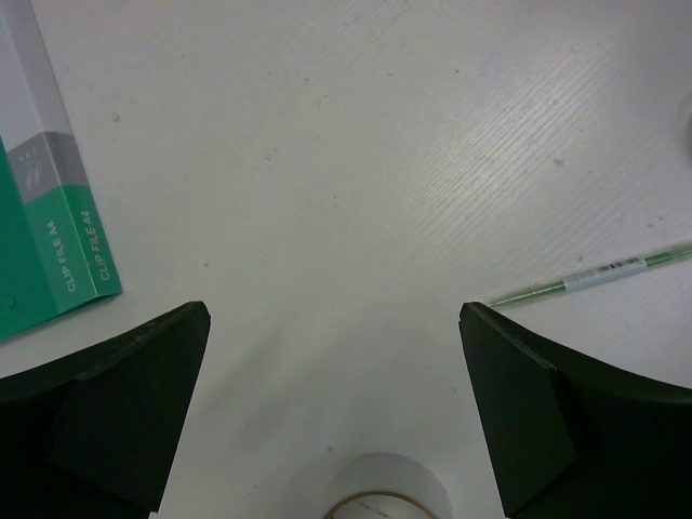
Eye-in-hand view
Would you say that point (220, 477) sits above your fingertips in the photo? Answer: No
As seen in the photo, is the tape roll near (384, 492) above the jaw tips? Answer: No
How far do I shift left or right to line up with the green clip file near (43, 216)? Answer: 209mm left
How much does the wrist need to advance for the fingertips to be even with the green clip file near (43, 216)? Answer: About 131mm
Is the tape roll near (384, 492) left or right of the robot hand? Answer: Right
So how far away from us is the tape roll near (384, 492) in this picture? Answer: About 235mm
